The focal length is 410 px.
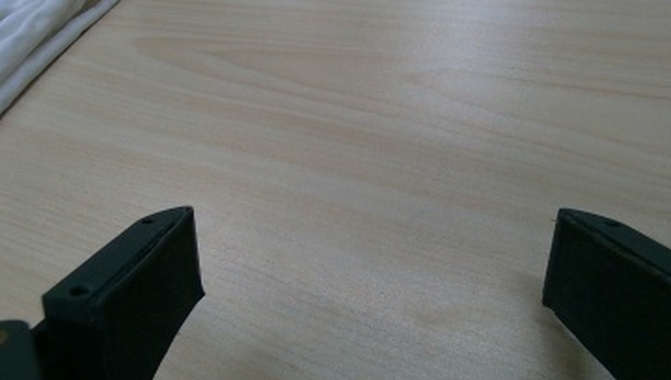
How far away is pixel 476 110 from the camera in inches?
5.77

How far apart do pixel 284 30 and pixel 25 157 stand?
12.6 cm

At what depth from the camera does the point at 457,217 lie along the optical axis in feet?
0.407

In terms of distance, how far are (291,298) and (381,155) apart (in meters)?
0.058

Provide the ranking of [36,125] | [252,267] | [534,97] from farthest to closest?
1. [36,125]
2. [534,97]
3. [252,267]

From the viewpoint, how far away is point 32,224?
14.8 cm

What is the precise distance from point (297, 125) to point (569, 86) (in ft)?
0.328

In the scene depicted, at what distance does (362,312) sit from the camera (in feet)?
0.367

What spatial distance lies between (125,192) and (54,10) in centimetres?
13.0

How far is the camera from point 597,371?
0.096 m

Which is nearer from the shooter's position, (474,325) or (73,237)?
(474,325)

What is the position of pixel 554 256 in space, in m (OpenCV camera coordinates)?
(0.046, 0.014, 0.085)

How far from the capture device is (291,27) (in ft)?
0.637

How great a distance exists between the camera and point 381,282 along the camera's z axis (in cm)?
11.6

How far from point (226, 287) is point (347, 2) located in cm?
14.8

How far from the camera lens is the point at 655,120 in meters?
0.133

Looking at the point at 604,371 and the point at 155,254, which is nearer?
the point at 155,254

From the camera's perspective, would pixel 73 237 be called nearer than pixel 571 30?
Yes

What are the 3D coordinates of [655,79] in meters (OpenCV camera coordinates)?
(0.112, -0.039, 0.142)

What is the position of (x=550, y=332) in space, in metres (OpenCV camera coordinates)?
(0.055, 0.036, 0.102)

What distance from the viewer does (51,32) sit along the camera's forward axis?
21.0cm

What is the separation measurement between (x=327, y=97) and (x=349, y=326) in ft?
0.299

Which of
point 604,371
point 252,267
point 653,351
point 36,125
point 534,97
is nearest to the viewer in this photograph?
point 653,351
